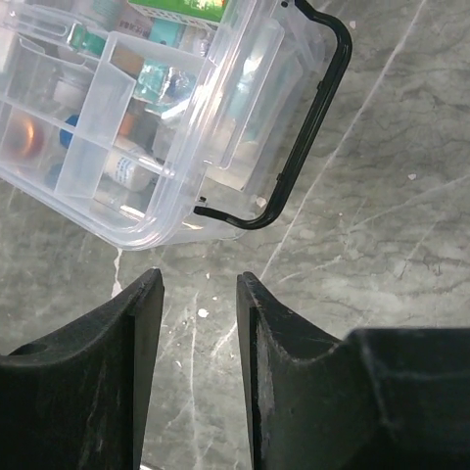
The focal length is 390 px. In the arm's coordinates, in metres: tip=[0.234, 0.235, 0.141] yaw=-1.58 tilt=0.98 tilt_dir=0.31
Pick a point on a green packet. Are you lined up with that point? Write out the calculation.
Green packet: at (208, 15)
Spot straight below the gripper: (290, 260)
Error right in the image ≈ -0.002 m
Error up in the image ≈ 0.107 m
Image right, in the arm's axes = (cos(yaw), sin(yaw)) = (cos(-1.58), sin(-1.58)) = (-0.009, -1.000)
Image up, in the arm's axes = (-sin(yaw), cos(yaw)) = (1.000, -0.009)
Move = error right * image right + error up * image up = -0.002 * (-0.009, -1.000) + 0.107 * (1.000, -0.009) = (0.107, 0.001) m
Goal = tip + move = (0.234, 0.235) + (0.107, 0.001) = (0.341, 0.236) m
Distance to move = sqrt(0.107^2 + 0.001^2) = 0.107 m
Lined up (within 0.02 m)? 0.107 >= 0.02, so no
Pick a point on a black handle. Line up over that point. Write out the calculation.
Black handle: at (286, 180)
Spot straight below the gripper: (290, 260)
Error right in the image ≈ 0.019 m
Error up in the image ≈ 0.044 m
Image right, in the arm's axes = (cos(yaw), sin(yaw)) = (cos(-1.58), sin(-1.58)) = (-0.009, -1.000)
Image up, in the arm's axes = (-sin(yaw), cos(yaw)) = (1.000, -0.009)
Move = error right * image right + error up * image up = 0.019 * (-0.009, -1.000) + 0.044 * (1.000, -0.009) = (0.044, -0.019) m
Goal = tip + move = (0.234, 0.235) + (0.044, -0.019) = (0.278, 0.216) m
Distance to move = sqrt(0.044^2 + (-0.019)^2) = 0.048 m
Lined up before the move (within 0.02 m)? 0.048 >= 0.02, so no
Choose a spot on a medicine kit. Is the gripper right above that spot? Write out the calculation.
Medicine kit: at (138, 115)
Spot straight below the gripper: (290, 260)
Error right in the image ≈ -0.038 m
Error up in the image ≈ 0.071 m
Image right, in the arm's axes = (cos(yaw), sin(yaw)) = (cos(-1.58), sin(-1.58)) = (-0.009, -1.000)
Image up, in the arm's axes = (-sin(yaw), cos(yaw)) = (1.000, -0.009)
Move = error right * image right + error up * image up = -0.038 * (-0.009, -1.000) + 0.071 * (1.000, -0.009) = (0.071, 0.037) m
Goal = tip + move = (0.234, 0.235) + (0.071, 0.037) = (0.305, 0.272) m
Distance to move = sqrt(0.071^2 + 0.037^2) = 0.080 m
Lined up (within 0.02 m)? 0.080 >= 0.02, so no
